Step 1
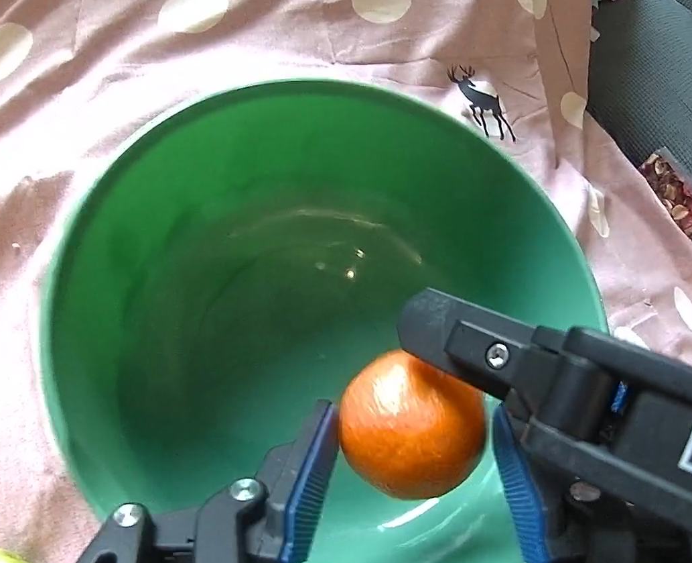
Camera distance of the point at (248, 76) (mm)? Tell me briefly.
I'd say 314 mm.
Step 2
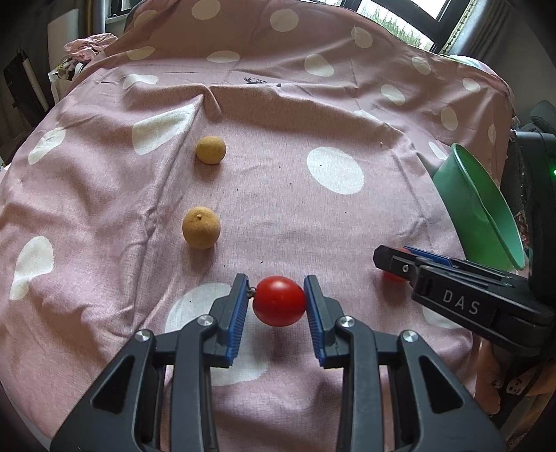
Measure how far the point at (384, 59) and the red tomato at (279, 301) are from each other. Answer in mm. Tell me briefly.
approx 613 mm
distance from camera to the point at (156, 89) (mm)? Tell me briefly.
Looks like 182 mm.
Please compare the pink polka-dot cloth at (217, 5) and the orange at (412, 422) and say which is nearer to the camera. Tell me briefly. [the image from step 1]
It's the orange.
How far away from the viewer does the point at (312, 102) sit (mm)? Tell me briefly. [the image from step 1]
The camera is 176 mm from the point at (312, 102).
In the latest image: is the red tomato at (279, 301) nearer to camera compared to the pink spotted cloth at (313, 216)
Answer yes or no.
yes
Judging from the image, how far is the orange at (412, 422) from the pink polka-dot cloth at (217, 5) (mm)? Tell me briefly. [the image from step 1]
It comes to 412 mm.
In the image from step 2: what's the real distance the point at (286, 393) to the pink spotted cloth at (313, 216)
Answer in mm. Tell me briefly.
Roughly 135 mm in a straight line.
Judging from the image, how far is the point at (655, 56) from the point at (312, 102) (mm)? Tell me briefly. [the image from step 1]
Estimated: 621 mm.
